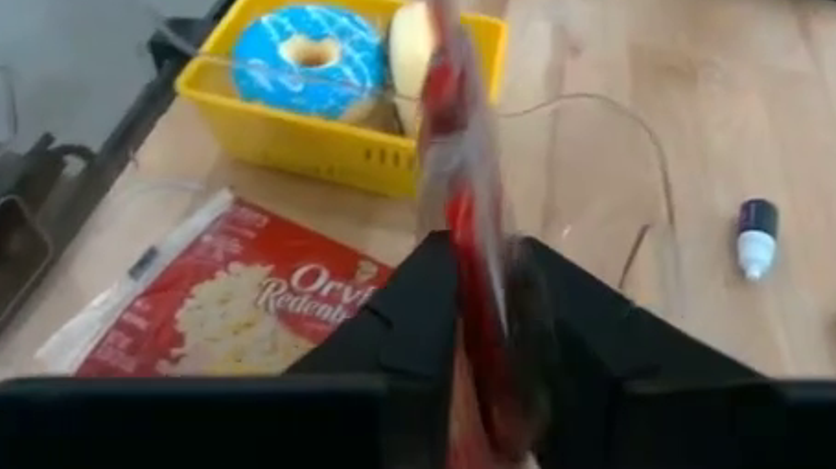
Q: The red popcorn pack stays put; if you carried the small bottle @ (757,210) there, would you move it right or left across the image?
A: left
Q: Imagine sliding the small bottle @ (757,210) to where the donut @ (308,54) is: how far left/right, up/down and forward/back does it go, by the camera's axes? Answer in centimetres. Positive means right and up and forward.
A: (-23.9, +8.1, -2.0)
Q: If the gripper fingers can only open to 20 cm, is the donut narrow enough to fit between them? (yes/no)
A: yes
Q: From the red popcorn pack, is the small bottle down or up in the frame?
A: up
